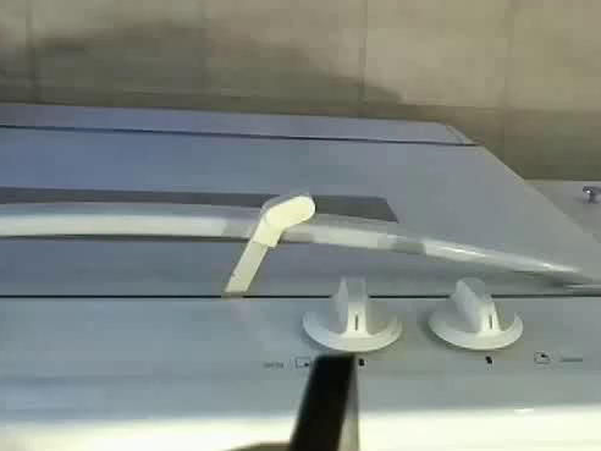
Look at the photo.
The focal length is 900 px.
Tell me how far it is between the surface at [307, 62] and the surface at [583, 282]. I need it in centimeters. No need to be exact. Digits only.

80

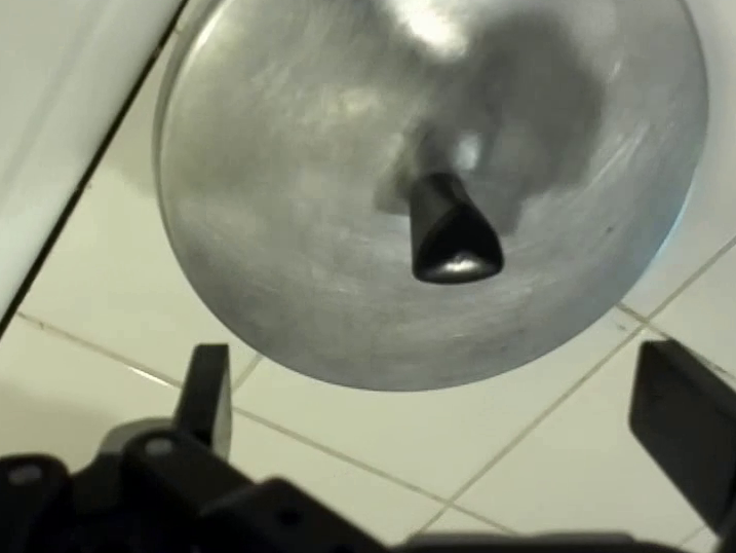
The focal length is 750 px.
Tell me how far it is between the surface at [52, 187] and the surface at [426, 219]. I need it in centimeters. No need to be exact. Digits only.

12

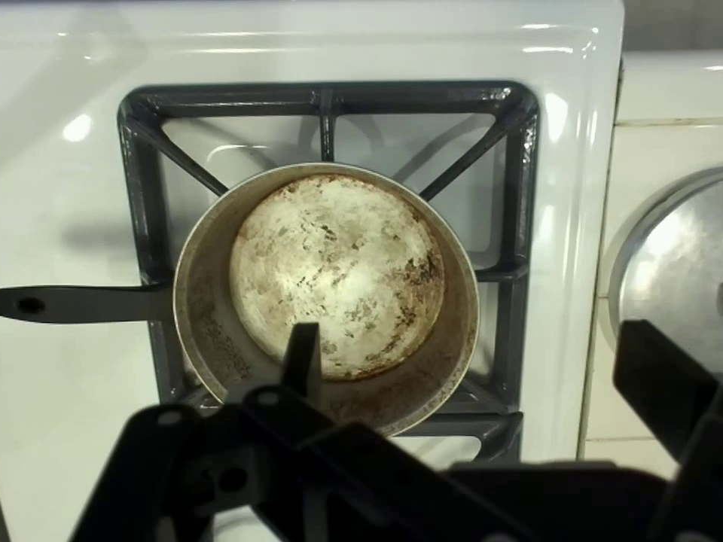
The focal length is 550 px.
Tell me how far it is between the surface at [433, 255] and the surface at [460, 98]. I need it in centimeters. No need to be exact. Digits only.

10

